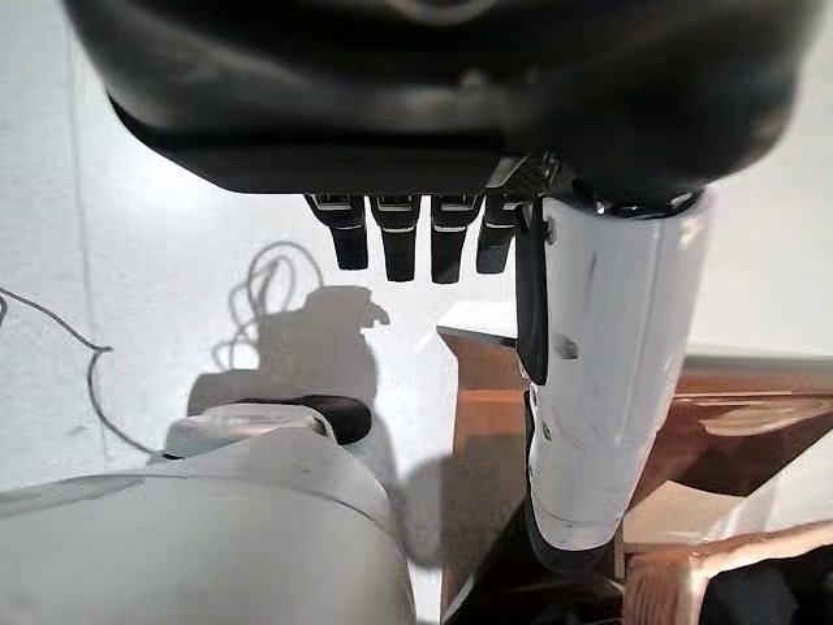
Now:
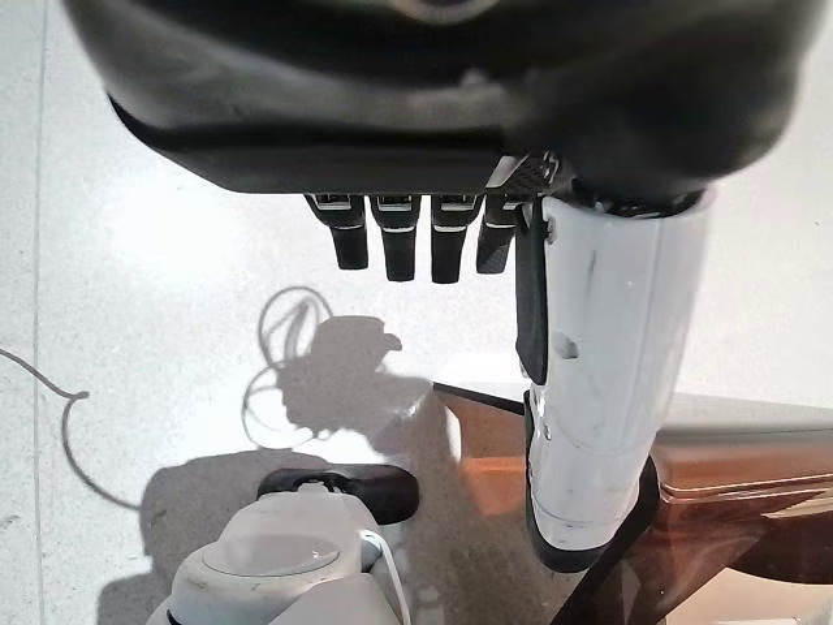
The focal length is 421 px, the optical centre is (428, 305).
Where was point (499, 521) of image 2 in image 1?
[487, 440]
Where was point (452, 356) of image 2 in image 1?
[453, 302]
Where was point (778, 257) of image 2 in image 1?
[755, 220]
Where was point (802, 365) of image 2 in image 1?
[761, 319]
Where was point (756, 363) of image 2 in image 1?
[721, 317]
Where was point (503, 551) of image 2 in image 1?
[489, 464]
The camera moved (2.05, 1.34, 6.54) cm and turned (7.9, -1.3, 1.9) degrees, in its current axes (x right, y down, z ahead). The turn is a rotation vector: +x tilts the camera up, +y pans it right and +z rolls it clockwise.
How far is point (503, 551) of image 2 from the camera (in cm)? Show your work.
Same point in image 1: (489, 464)
Lens distortion: small
Corrected for the turn = (489, 464) rotated by (-7.9, 1.3, -1.9) degrees = (510, 533)
Parallax in y = 533 - 551 = -18 px
Pixels from centre = 533 - 305 = 228 px
Depth = (focal length · move down - pixels from centre · move ahead) / parallax = (421 · 1.34 - 228 · 6.54) / (-18) = (564.14 - 1491.12) / (-18) = -926.98 / (-18) = 51.5 cm
